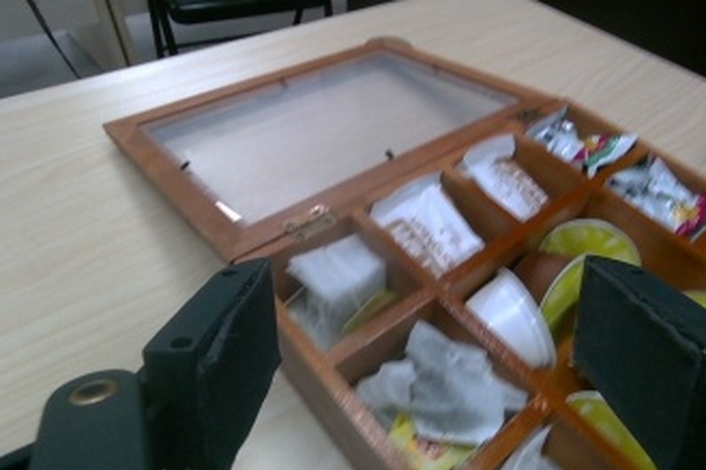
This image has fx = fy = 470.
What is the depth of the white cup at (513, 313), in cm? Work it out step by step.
Actual size ~ 4.4 cm
Edges: (485, 285), (555, 355)
Apparent size = sqrt((555 - 485)**2 + (355 - 285)**2) = 99 px
Distance from the camera = focal length * actual size / apparent size = 470 * 4.4 / 99 = 20.9 cm
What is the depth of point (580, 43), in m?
0.517
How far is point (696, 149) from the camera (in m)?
0.403
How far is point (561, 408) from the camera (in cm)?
17.6
